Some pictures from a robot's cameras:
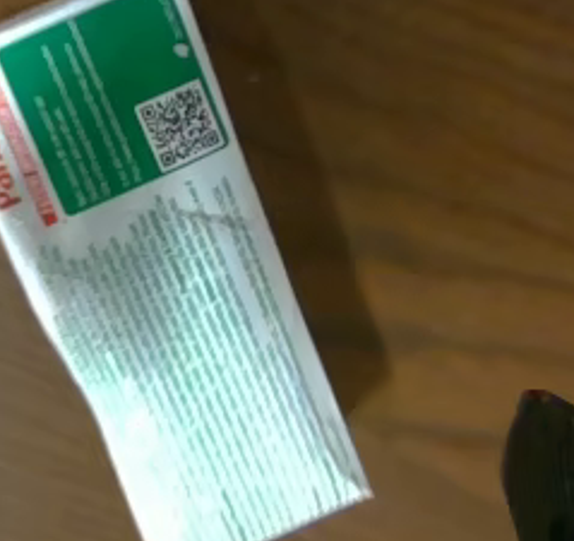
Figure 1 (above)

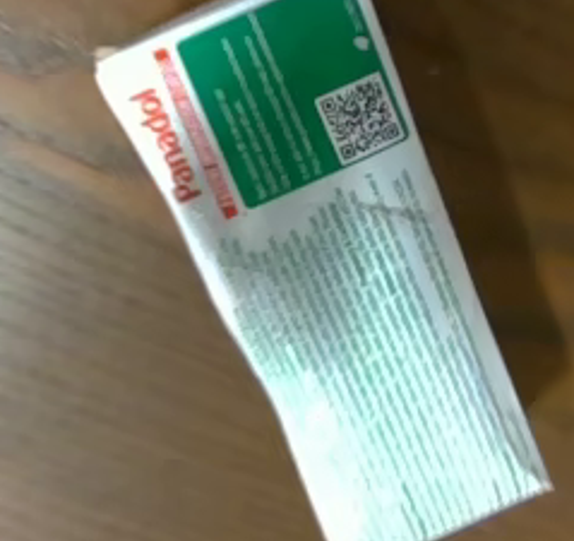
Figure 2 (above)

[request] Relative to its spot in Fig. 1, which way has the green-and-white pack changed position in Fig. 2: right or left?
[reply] right
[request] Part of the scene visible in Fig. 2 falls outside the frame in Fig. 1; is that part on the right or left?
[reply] left
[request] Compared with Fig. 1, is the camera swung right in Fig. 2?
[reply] no
